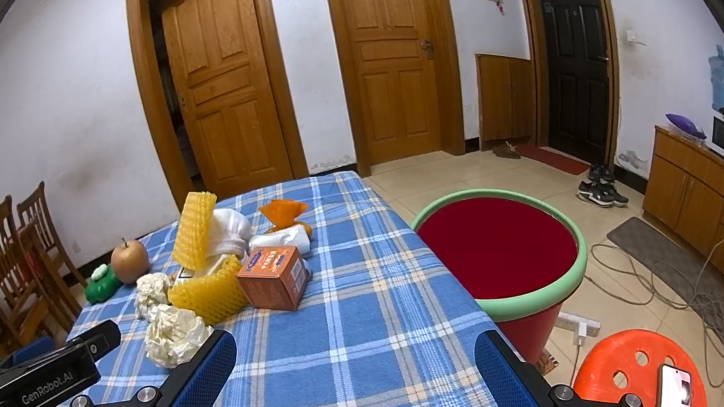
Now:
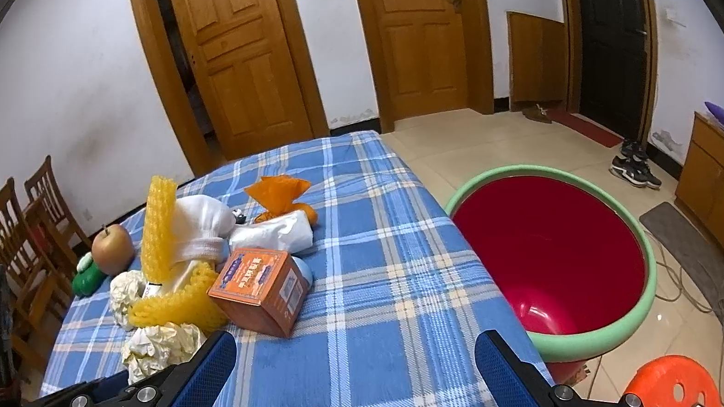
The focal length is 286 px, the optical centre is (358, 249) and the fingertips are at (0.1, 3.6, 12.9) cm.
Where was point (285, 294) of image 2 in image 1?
[294, 275]
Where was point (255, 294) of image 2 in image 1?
[274, 271]
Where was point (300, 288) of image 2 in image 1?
[303, 275]
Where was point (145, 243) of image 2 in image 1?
[185, 241]
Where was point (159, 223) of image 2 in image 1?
[201, 223]
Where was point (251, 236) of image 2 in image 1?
[265, 241]
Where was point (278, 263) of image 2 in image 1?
[289, 253]
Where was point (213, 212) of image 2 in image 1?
[238, 221]
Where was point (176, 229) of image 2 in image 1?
[210, 231]
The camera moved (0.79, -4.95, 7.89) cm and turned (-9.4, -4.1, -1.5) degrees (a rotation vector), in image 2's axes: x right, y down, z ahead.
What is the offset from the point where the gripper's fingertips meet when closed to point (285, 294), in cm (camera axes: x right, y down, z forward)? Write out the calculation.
Match in image 1: (294, 275)
Lens distortion: small
Corrected for the turn = (294, 275) rotated by (9.4, 4.1, 1.5) degrees = (315, 227)
Shift in y = 227 − 294 = -67 px
Pixels from centre = 227 − 249 = -22 px
Depth = (focal length × move down − pixels from centre × move ahead) ÷ shift = (286 × (-4.95) − (-22) × 7.89) ÷ (-67) = (-1415.7 − (-173.58)) ÷ (-67) = -1242.12 ÷ (-67) = 18.5 cm
Right of the camera = (x − centre x) × depth ÷ focal length = (285 − 358) × 18.5 ÷ 286 = -4.7 cm
Down from the camera = (y − centre y) × depth ÷ focal length = (294 − 249) × 18.5 ÷ 286 = 2.9 cm
From the fingertips = (right, down, depth) − fingertips = (-4.7, 2.9, 18.5) − (0.1, 3.6, 12.9) = (-4.8, -0.7, 5.6) cm
If I closed now, would that point be between the fingertips? no
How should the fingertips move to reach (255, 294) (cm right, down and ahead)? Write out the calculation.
Match in image 1: (274, 271)
Lens distortion: small
Corrected for the turn = (274, 271) rotated by (9.4, 4.1, 1.5) degrees = (296, 222)
Shift in y = 222 − 294 = -72 px
Pixels from centre = 222 − 249 = -27 px
Depth = (focal length × move down − pixels from centre × move ahead) ÷ shift = (286 × (-4.95) − (-27) × 7.89) ÷ (-72) = (-1415.7 − (-213.03)) ÷ (-72) = -1202.67 ÷ (-72) = 16.7 cm
Right of the camera ≈ -6.4 cm
Down from the camera ≈ 2.8 cm
From the fingertips = (right, down, depth) − fingertips = (-6.4, 2.8, 16.7) − (0.1, 3.6, 12.9) = (-6.5, -0.8, 3.8) cm
If I closed now, would that point be between the fingertips? no
